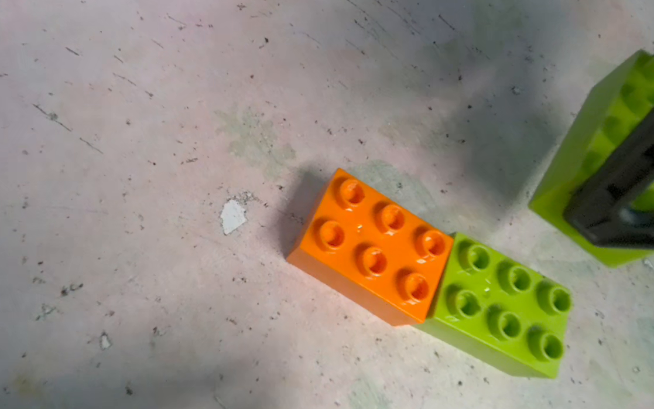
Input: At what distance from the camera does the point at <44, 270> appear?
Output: 11.5 centimetres
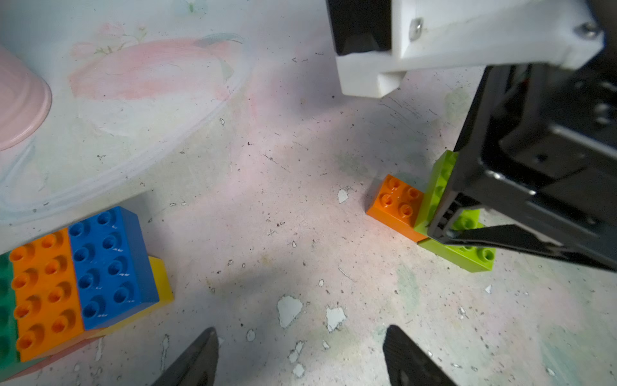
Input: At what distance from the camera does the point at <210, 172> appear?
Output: 19.6 centimetres
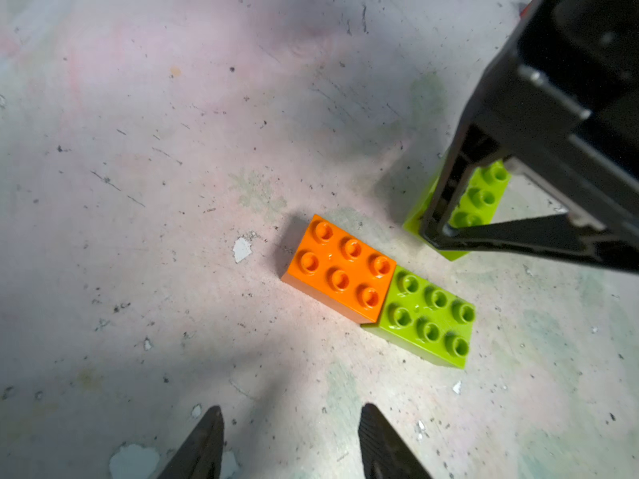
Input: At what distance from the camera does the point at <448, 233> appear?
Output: 13.0 centimetres
